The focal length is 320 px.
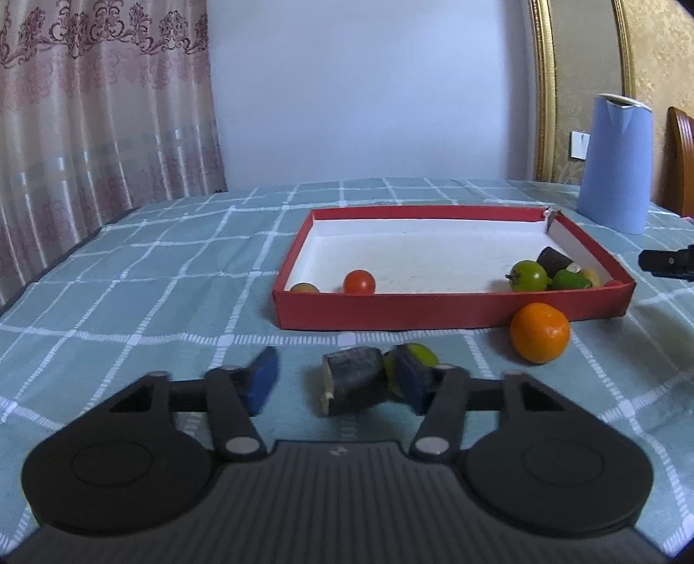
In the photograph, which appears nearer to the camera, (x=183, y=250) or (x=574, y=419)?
(x=574, y=419)

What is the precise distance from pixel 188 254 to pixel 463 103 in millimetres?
993

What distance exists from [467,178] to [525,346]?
3.316 feet

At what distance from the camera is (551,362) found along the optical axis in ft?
0.602

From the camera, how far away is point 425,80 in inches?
36.44

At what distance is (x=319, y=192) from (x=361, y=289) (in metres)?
0.366

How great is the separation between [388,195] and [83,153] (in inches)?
34.67

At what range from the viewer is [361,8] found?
2.758ft

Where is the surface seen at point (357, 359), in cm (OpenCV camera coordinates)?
(0.9, 4.1, 15.3)

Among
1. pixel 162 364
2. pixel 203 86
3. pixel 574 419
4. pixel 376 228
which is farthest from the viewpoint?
pixel 203 86

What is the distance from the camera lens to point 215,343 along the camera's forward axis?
226 mm

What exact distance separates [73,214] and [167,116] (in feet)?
1.759

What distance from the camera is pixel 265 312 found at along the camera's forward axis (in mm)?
259

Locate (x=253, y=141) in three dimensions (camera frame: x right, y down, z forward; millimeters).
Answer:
(-334, -526, 1174)

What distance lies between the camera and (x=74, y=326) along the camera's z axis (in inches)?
9.54

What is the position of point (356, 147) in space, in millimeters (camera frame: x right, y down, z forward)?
(63, -454, 1101)

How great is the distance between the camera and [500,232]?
36.5 cm

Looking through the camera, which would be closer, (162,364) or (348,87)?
(162,364)

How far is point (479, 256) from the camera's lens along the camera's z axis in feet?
1.049

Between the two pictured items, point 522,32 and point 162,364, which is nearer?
point 162,364

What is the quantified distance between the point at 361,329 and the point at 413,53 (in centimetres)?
105.1

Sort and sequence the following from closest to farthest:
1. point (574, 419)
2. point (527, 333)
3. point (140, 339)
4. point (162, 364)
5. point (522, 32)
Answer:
point (574, 419), point (527, 333), point (162, 364), point (140, 339), point (522, 32)

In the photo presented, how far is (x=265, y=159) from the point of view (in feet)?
3.944
